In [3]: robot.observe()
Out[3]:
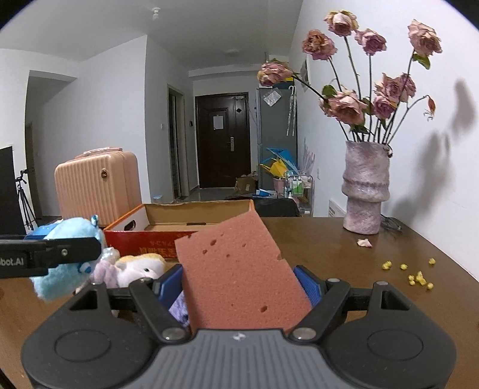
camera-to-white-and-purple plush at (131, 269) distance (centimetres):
26.2
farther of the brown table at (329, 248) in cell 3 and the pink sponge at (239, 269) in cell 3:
brown table
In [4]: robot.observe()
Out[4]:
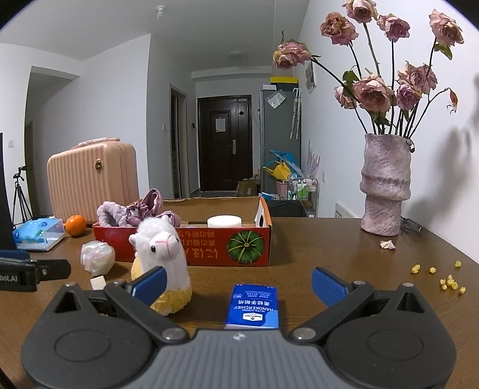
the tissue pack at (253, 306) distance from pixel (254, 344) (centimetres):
18.1
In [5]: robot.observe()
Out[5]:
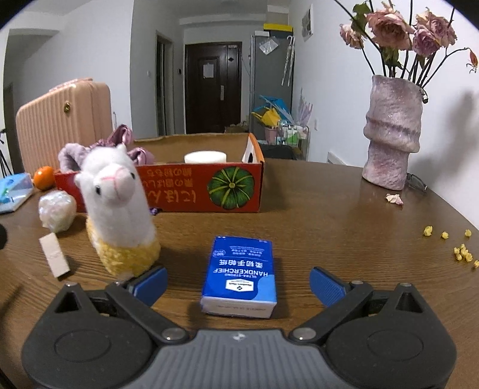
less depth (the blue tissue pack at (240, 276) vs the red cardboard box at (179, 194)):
blue tissue pack
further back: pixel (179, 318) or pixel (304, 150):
pixel (304, 150)
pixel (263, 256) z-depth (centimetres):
18.4
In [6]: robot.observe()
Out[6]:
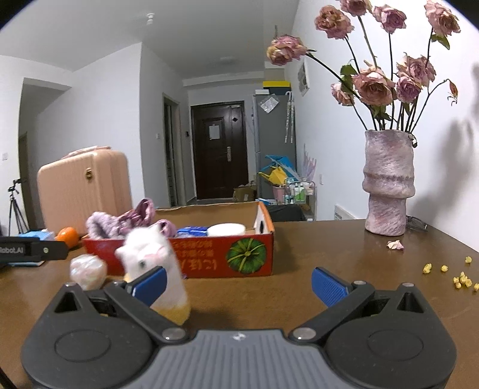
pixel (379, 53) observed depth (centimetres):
56.9
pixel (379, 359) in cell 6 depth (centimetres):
3.9
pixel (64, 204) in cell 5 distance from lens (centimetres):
22.5
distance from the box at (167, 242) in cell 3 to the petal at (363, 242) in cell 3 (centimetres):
42.3
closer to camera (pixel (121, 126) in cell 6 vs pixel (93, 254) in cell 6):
pixel (93, 254) in cell 6
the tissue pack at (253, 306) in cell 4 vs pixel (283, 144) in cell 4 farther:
pixel (283, 144) in cell 4
